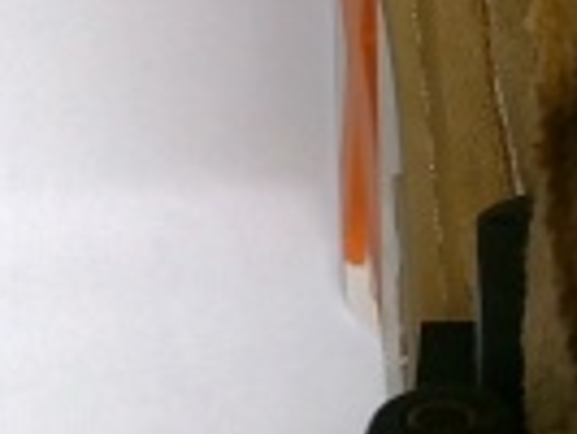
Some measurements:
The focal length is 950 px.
Question: distance camera the point at <132, 101>
A) 9.4 cm B) 35.5 cm C) 14.6 cm D) 22.8 cm
Answer: B) 35.5 cm

Question: Quick check: how far is the point at <15, 362> from the point at <80, 210>?
A) 10.3 cm B) 6.0 cm
Answer: B) 6.0 cm

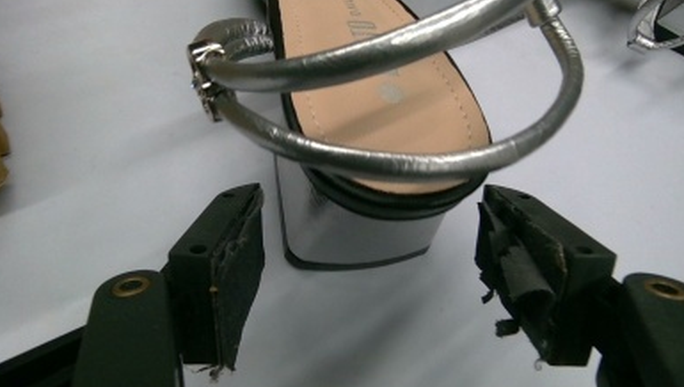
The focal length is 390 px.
Question: distance camera the point at <308, 148>
A) 3.1 cm B) 6.6 cm
Answer: B) 6.6 cm

Question: Quick check: how far is the point at <68, 61> from the point at <31, 238>?
A) 4.4 cm B) 8.2 cm
Answer: B) 8.2 cm

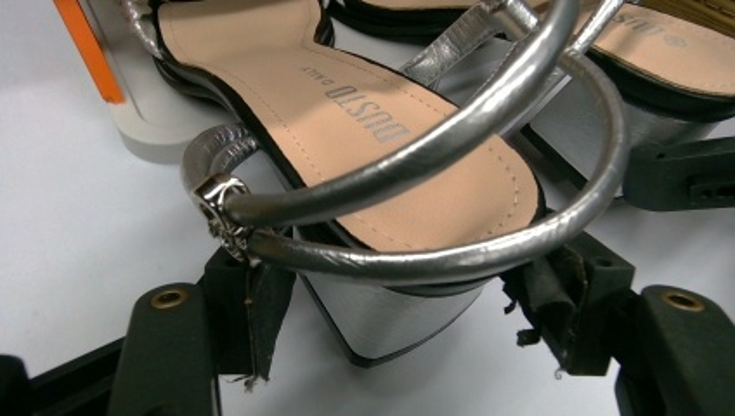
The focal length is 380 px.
Question: distance camera the point at <337, 118>
A) 9.0 cm B) 4.4 cm
Answer: A) 9.0 cm

Question: Quick check: how far is the point at <337, 302> from the point at <123, 236>?
A) 18.0 cm B) 9.2 cm
Answer: B) 9.2 cm

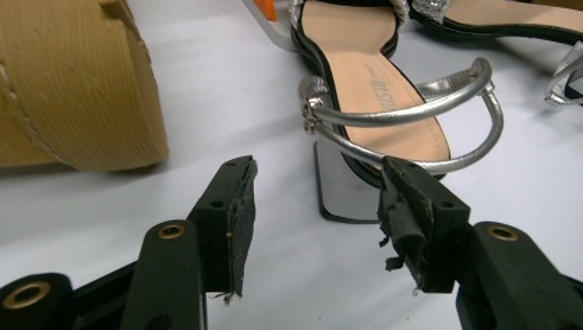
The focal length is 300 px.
Question: distance camera the point at <296, 87>
A) 15.8 cm B) 22.6 cm
Answer: B) 22.6 cm

Question: Quick check: how far is the point at <550, 119> from the point at <554, 53>?
A) 38.0 cm B) 11.5 cm C) 6.3 cm D) 20.9 cm
Answer: B) 11.5 cm

